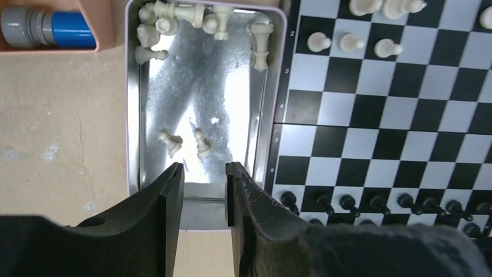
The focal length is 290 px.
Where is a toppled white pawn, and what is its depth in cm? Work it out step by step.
Pixel: (387, 49)
Endpoints: (375, 50), (400, 44)
Size in the image = √((400 − 375)² + (50 − 44)²) = 26 px
Actual size ≈ 2.1 cm
Distance from the camera = focal length × actual size / size in the image = 290 × 2.1 / 26 = 23.4 cm
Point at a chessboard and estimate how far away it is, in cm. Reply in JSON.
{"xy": [387, 131], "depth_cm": 27.7}
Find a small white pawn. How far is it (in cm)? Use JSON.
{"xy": [145, 53], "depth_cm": 23.7}
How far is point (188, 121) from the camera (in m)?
0.272
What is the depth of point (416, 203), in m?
0.307
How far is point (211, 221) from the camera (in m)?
0.267
